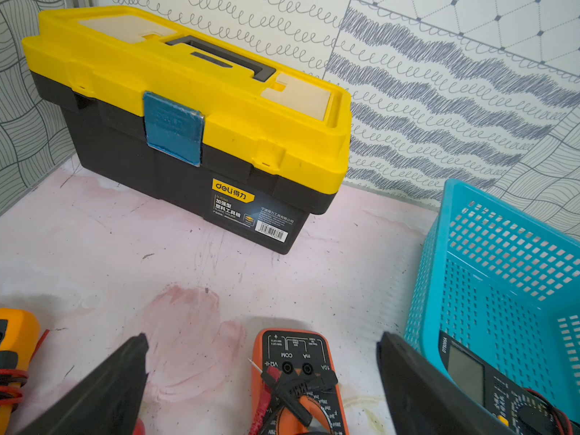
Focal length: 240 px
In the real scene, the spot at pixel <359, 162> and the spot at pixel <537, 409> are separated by 15.6 in, point to point.
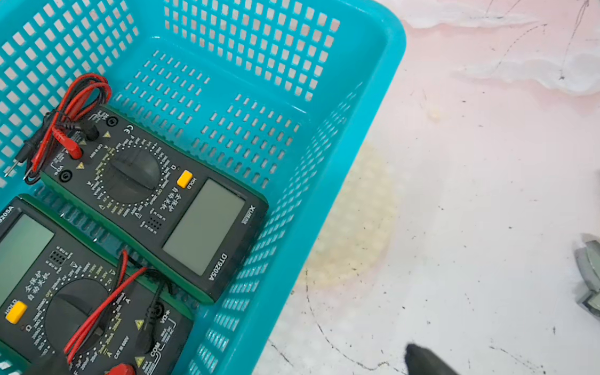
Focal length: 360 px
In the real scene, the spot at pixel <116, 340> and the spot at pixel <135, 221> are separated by 3.0 in, point to point.
